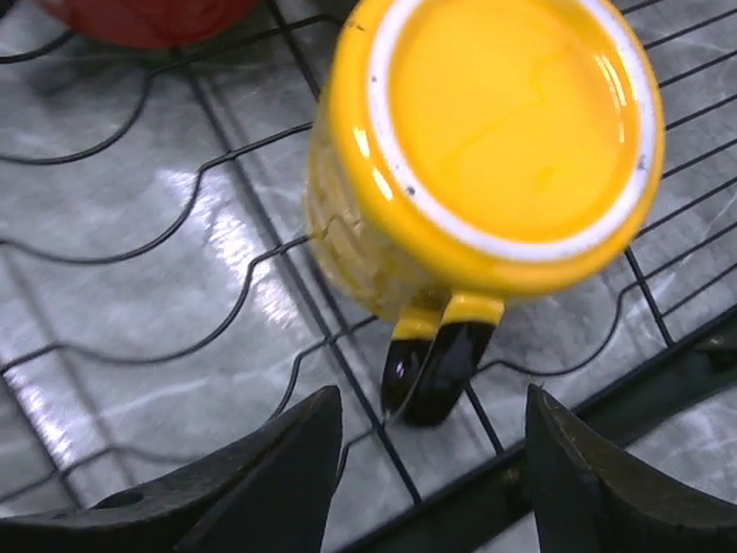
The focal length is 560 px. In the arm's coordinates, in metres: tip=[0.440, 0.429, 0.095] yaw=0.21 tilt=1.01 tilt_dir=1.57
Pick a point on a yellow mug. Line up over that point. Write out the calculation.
Yellow mug: pixel (488, 139)
Where the gripper would land: (430, 401)
Error right in the image ≈ 0.003 m
Error up in the image ≈ 0.058 m
Image right, in the arm's axes = (cos(yaw), sin(yaw)) = (cos(0.21), sin(0.21)) = (0.978, 0.208)
Image up, in the arm's axes = (-sin(yaw), cos(yaw)) = (-0.208, 0.978)
Move = error right · image right + error up · image up = 0.003 · (0.978, 0.208) + 0.058 · (-0.208, 0.978) = (-0.009, 0.057) m
Target = tip + move = (0.440, 0.429) + (-0.009, 0.057) = (0.431, 0.486) m
Distance to move = √((-0.009)² + 0.057²) = 0.058 m
Lined up to begin with (within 0.02 m)? 0.058 ≥ 0.02, so no
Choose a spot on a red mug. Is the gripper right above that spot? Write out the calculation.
Red mug: pixel (148, 21)
Where the gripper would land: (430, 401)
Error right in the image ≈ -0.080 m
Error up in the image ≈ 0.112 m
Image right, in the arm's axes = (cos(yaw), sin(yaw)) = (cos(0.21), sin(0.21)) = (0.978, 0.208)
Image up, in the arm's axes = (-sin(yaw), cos(yaw)) = (-0.208, 0.978)
Move = error right · image right + error up · image up = -0.080 · (0.978, 0.208) + 0.112 · (-0.208, 0.978) = (-0.102, 0.093) m
Target = tip + move = (0.440, 0.429) + (-0.102, 0.093) = (0.338, 0.522) m
Distance to move = √((-0.102)² + 0.093²) = 0.138 m
Lined up (within 0.02 m)? 0.138 ≥ 0.02, so no
